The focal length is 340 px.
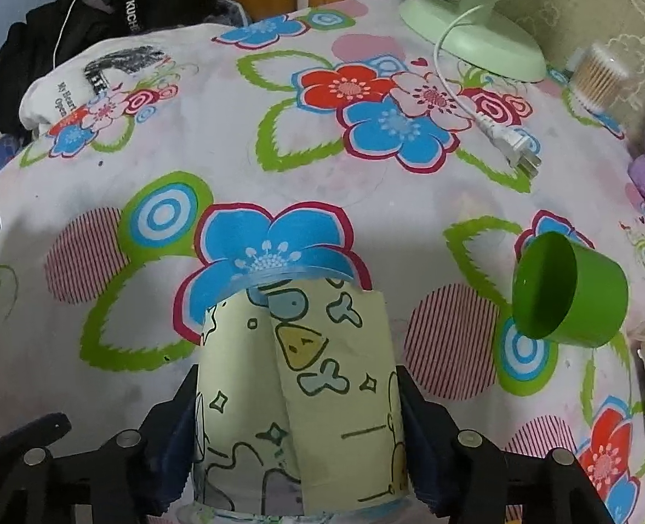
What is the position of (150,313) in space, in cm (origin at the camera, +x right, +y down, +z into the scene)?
(-8.0, 2.3, 14.2)

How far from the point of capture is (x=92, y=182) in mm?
171

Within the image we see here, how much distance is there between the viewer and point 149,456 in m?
0.063

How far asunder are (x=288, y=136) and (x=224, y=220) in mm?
67

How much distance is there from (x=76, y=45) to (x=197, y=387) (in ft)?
2.692

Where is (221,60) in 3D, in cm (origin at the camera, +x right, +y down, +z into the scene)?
(-7.6, -16.2, 22.6)

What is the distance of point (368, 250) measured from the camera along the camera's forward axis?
0.162m

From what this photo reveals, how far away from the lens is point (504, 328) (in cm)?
15.0

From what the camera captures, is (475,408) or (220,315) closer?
(220,315)

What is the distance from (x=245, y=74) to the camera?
8.54 inches

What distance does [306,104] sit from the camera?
0.204 metres

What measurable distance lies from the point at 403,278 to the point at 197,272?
98 millimetres

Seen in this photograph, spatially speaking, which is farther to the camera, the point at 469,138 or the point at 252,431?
the point at 469,138

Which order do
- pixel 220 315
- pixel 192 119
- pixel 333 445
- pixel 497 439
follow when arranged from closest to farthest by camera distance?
1. pixel 333 445
2. pixel 220 315
3. pixel 497 439
4. pixel 192 119

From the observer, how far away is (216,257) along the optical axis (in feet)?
0.510

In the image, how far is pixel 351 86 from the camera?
0.709 feet

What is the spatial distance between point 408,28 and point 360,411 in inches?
13.45

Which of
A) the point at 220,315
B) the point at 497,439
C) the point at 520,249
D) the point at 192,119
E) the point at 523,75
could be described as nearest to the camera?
the point at 220,315

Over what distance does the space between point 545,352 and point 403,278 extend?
9.0 centimetres

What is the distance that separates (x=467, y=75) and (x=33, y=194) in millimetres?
351

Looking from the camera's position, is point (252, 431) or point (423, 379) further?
point (423, 379)

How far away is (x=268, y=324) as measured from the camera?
0.081 m

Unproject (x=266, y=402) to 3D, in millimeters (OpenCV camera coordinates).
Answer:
(-13, 32, 72)
